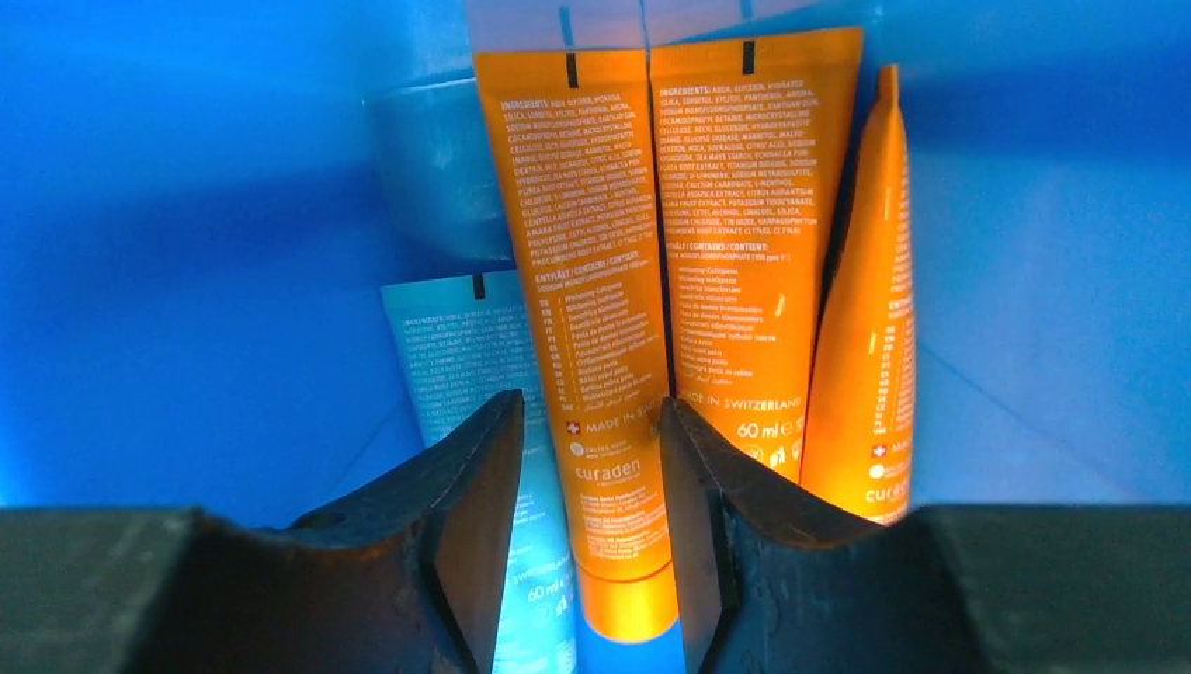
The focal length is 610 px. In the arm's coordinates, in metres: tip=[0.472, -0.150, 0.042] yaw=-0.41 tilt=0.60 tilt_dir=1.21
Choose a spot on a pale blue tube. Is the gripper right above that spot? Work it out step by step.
Pale blue tube: at (457, 316)
Spot straight below the gripper: (586, 407)
Offset right in the image: about -0.032 m
Offset up in the image: about 0.022 m
Image right, in the arm's axes = (cos(yaw), sin(yaw)) = (cos(-0.41), sin(-0.41)) = (0.917, -0.399)
Image up, in the arm's axes = (-sin(yaw), cos(yaw)) = (0.399, 0.917)
Move = offset right * image right + offset up * image up = -0.032 * (0.917, -0.399) + 0.022 * (0.399, 0.917) = (-0.021, 0.033) m
Target = tip + move = (0.472, -0.150) + (-0.021, 0.033) = (0.451, -0.117) m
Length of the move = sqrt((-0.021)^2 + 0.033^2) = 0.039 m
Lined up (within 0.02 m)? 0.039 >= 0.02, so no
